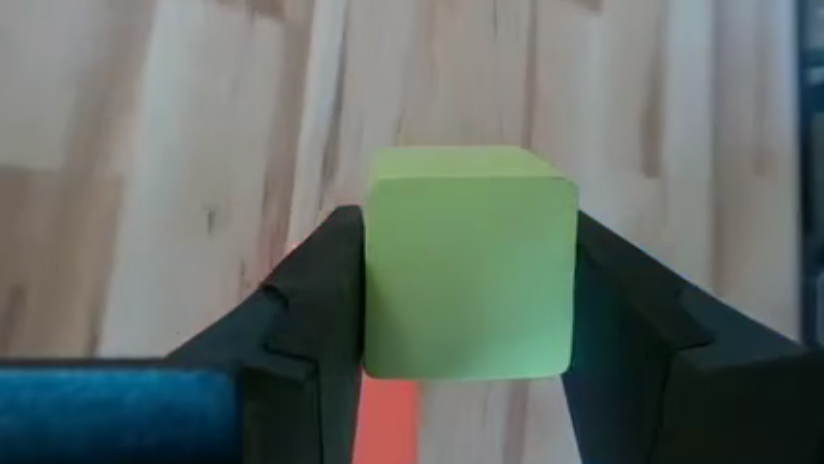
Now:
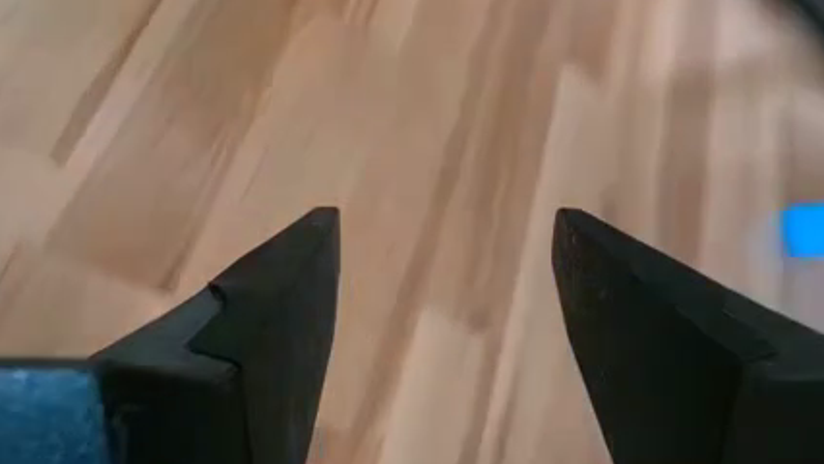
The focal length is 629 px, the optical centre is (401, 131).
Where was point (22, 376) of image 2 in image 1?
on the gripper
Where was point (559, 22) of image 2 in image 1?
out of view
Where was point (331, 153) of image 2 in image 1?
out of view
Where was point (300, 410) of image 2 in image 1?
on the gripper
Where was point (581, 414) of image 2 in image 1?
[445, 109]
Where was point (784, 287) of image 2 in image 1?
out of view
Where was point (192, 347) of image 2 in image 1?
on the gripper
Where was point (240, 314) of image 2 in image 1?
on the gripper
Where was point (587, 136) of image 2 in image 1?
out of view
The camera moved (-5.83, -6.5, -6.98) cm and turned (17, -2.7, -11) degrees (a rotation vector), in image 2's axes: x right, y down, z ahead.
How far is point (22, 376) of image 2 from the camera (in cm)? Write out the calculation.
Match in image 1: it moves with the camera, so can't triangulate
Estimated depth ≈ 3.5 cm
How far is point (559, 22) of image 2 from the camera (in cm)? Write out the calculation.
Match in image 1: out of view, so can't triangulate
Estimated depth ≈ 32.1 cm
